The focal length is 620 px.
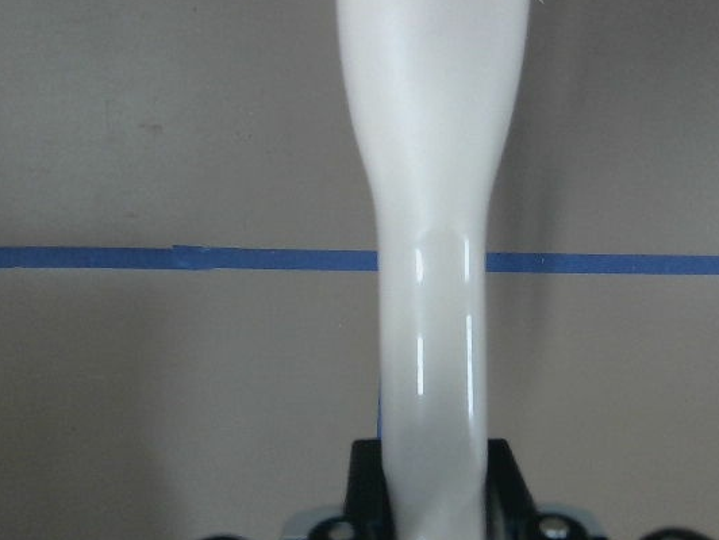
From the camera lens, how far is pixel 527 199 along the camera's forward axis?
289 mm

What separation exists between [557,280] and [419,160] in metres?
0.194

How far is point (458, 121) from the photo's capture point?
0.423ft

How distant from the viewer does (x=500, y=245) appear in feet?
0.970

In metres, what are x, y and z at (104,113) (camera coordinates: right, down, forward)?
(-0.107, -0.066, 0.267)

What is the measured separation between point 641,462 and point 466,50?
0.293 m

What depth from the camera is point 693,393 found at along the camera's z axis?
0.328m

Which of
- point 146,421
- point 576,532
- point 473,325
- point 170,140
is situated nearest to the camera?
point 576,532

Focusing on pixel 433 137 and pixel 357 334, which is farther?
pixel 357 334

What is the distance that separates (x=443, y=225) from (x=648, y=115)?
0.197 meters

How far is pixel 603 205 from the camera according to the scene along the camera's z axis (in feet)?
0.960

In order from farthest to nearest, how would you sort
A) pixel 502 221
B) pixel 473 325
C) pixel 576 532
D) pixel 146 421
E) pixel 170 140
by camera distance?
pixel 146 421, pixel 502 221, pixel 170 140, pixel 473 325, pixel 576 532

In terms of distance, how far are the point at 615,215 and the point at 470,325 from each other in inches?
7.49

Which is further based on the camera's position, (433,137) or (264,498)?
(264,498)

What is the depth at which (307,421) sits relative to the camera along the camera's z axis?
1.043 feet

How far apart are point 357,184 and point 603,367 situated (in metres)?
0.160

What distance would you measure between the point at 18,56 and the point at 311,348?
0.177m

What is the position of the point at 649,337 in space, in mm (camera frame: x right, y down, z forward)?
(149, 35, 316)

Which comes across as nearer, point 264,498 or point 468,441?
point 468,441

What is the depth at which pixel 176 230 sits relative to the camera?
0.284m

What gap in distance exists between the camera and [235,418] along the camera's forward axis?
1.033ft

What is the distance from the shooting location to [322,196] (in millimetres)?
283

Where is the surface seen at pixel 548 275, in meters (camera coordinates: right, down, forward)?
(0.092, 0.003, 0.302)
